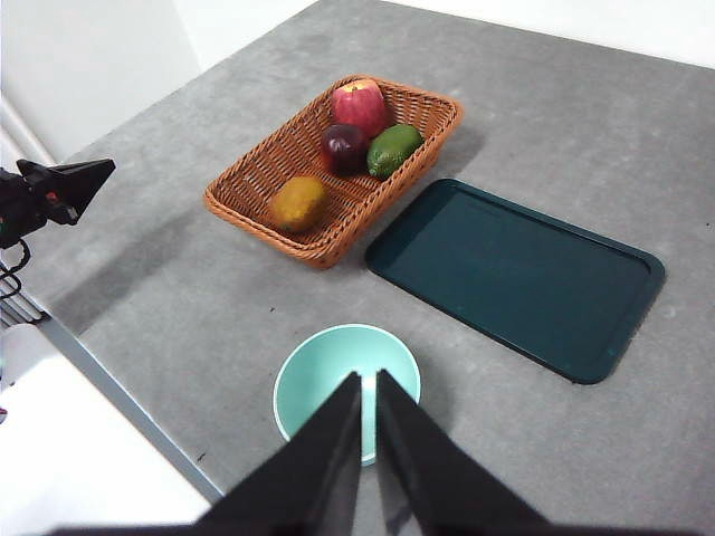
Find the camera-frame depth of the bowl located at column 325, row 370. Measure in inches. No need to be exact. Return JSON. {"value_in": 18}
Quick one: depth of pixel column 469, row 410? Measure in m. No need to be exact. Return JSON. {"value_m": 0.43}
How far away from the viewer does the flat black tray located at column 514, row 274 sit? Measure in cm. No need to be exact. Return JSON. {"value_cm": 51}
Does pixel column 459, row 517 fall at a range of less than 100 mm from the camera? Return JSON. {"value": true}
